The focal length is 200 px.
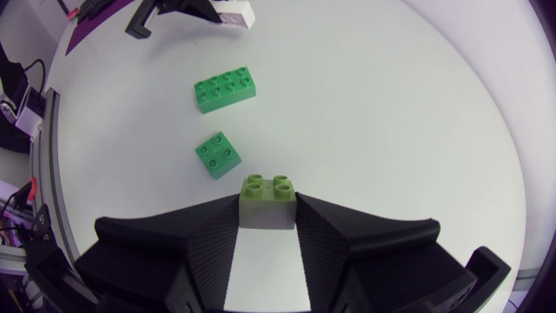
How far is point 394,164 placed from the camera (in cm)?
19.2

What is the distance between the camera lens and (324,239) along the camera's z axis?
5.7 centimetres

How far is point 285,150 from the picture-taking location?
0.196m

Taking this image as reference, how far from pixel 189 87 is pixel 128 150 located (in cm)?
11.0

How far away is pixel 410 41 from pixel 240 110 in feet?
1.156

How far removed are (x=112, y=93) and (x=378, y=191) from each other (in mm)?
380

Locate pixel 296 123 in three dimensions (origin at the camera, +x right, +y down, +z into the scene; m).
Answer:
(0.027, -0.025, 0.206)

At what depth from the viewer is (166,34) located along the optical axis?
26.3 cm

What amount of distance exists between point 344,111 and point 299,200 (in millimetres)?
149

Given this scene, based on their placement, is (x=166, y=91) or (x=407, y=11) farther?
(x=407, y=11)

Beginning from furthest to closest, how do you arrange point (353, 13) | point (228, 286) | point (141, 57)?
point (353, 13)
point (141, 57)
point (228, 286)

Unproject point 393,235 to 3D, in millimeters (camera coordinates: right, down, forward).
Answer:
(30, 21, 38)

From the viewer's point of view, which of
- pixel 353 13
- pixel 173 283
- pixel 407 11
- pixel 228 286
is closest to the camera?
pixel 173 283

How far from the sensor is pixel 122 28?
289 millimetres

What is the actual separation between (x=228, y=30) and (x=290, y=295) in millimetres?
344

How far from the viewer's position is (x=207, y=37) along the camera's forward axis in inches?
9.99

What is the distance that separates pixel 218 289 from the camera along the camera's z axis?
0.062 m

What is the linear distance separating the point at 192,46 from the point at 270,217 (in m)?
0.262

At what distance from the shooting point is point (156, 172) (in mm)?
186

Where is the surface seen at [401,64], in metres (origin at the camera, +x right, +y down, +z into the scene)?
(0.209, -0.130, 0.245)

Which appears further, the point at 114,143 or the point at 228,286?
the point at 114,143

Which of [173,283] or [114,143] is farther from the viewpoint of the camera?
[114,143]

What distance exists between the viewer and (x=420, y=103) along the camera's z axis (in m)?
0.221
